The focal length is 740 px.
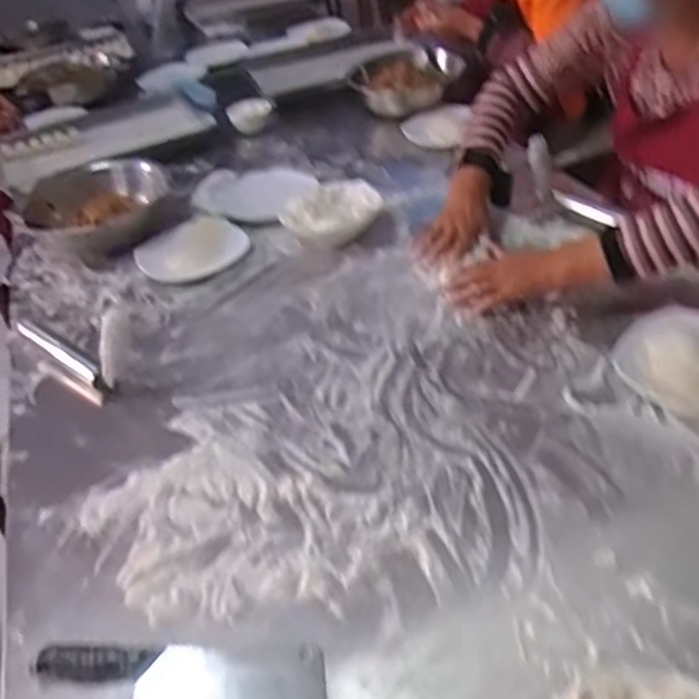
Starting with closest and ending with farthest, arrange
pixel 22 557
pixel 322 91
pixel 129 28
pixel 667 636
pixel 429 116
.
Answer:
pixel 667 636 → pixel 22 557 → pixel 429 116 → pixel 322 91 → pixel 129 28

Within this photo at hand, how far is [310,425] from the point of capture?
91.0cm

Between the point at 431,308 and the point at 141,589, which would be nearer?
the point at 141,589

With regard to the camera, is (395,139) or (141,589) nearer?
(141,589)

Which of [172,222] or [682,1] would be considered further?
[172,222]

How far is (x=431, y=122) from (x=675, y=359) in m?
0.841

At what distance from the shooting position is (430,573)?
0.733 meters

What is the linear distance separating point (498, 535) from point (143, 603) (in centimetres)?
36.3

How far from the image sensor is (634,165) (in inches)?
46.98

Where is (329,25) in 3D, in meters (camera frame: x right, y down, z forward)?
(-0.059, -0.963, 2.207)

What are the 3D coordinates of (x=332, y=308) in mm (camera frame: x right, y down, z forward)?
(-26, -61, 1099)

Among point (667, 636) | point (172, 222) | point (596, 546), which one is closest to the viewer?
point (667, 636)

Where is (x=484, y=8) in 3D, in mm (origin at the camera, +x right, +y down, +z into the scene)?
(284, -718, 1566)

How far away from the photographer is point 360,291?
3.671 feet

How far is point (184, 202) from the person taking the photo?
1.391 metres

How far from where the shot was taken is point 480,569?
73.1cm

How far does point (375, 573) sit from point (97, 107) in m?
1.567

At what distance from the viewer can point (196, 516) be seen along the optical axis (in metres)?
0.817

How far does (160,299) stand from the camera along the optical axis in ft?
3.842

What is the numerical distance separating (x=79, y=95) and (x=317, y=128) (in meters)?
0.711

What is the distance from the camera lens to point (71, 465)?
0.890 m

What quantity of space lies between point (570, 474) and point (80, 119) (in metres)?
1.533

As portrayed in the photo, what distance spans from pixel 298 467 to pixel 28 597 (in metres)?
0.310
